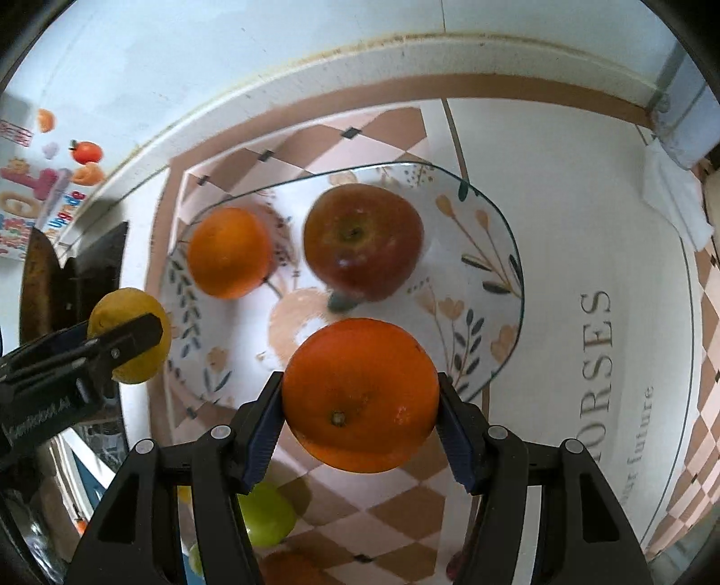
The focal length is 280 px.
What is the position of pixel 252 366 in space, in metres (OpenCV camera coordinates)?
(-0.079, 0.046, 0.193)

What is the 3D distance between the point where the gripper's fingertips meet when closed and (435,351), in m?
0.06

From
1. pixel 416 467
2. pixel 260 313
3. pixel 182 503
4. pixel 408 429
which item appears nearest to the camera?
pixel 408 429

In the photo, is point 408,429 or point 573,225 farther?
point 573,225

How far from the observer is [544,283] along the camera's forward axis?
0.504 ft

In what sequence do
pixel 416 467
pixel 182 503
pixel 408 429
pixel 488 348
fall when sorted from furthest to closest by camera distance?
pixel 182 503, pixel 416 467, pixel 488 348, pixel 408 429

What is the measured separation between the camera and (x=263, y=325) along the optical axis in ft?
0.64

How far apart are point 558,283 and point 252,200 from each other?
0.23 meters

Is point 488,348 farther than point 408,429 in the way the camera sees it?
Yes

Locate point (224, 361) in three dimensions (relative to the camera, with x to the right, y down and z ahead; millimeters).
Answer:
(-107, 44, 200)

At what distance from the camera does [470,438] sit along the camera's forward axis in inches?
2.70

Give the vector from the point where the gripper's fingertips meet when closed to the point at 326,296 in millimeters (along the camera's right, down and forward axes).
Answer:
(-22, -43, 55)

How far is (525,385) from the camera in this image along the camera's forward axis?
0.15m

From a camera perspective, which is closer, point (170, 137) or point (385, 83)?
point (385, 83)

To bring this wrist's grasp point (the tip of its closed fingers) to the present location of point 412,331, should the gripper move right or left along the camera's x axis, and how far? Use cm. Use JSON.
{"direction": "right", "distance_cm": 3.2}

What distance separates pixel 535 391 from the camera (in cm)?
14.9

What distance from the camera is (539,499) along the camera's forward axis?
134 millimetres

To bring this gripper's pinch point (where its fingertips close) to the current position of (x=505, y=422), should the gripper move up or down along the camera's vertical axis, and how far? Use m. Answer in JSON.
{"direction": "down", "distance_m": 0.039}

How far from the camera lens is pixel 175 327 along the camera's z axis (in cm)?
20.7

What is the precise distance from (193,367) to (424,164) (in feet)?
0.75

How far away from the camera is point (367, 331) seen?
97 mm

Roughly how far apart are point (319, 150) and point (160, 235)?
0.686 ft

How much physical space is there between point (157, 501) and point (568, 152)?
300 mm

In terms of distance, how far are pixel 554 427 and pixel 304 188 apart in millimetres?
240

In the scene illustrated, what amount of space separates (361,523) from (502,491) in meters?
0.18

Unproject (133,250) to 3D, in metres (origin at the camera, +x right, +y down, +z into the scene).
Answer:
(-0.298, -0.073, 0.275)

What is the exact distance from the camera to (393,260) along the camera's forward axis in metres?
0.13
